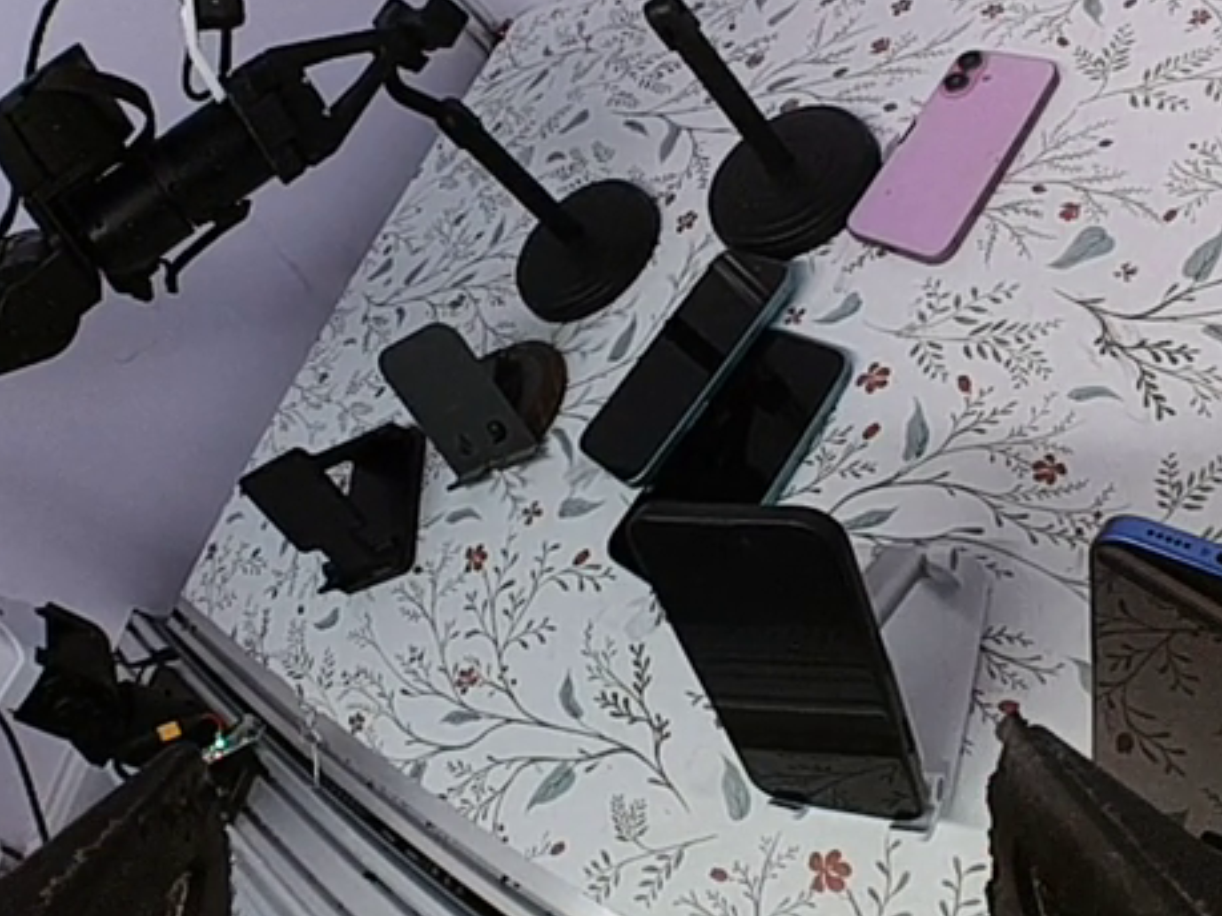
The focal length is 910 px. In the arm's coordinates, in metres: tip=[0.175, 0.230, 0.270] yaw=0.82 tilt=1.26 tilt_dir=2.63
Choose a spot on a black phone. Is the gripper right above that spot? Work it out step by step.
Black phone: at (741, 288)
Spot straight below the gripper: (1050, 890)
Offset right in the image ≈ -0.080 m
Offset up in the image ≈ 0.334 m
Image right, in the arm's axes = (cos(yaw), sin(yaw)) = (cos(0.82), sin(0.82)) = (0.682, 0.731)
Image up, in the arm's axes = (-sin(yaw), cos(yaw)) = (-0.731, 0.682)
Move = offset right × image right + offset up × image up = -0.080 × (0.682, 0.731) + 0.334 × (-0.731, 0.682) = (-0.299, 0.169) m
Target = tip + move = (0.175, 0.230) + (-0.299, 0.169) = (-0.124, 0.399) m
Length of the move = √((-0.299)² + 0.169²) = 0.343 m
Lined up (within 0.02 m)? 0.343 ≥ 0.02, so no
